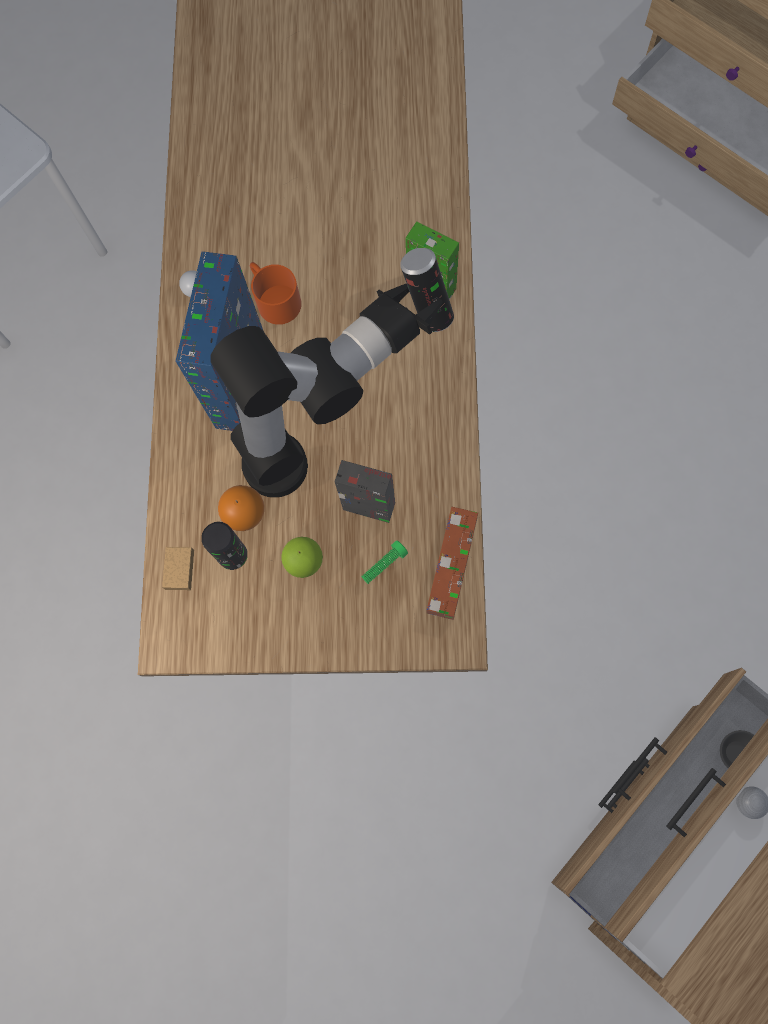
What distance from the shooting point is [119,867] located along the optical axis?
2.321 m

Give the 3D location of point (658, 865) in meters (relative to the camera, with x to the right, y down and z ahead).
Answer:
(0.489, 0.630, 1.718)

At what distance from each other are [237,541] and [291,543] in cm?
9.4

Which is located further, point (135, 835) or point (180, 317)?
point (135, 835)

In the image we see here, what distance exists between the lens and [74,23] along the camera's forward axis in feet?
9.827

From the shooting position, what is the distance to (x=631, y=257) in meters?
2.700

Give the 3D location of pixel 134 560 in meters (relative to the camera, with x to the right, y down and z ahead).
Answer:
(-0.654, 0.127, 2.524)

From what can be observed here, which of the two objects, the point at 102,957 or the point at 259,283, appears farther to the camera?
the point at 102,957

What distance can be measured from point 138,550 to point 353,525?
103.3cm

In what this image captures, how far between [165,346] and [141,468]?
2.807ft

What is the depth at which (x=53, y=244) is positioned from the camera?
109.77 inches

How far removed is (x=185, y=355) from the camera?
1466mm

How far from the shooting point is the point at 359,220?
185.0 cm

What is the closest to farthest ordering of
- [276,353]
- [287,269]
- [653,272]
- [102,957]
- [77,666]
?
[276,353] < [287,269] < [102,957] < [77,666] < [653,272]

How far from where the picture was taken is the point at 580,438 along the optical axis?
2563mm

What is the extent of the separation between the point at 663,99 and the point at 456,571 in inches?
64.24

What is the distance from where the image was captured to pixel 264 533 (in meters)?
1.691
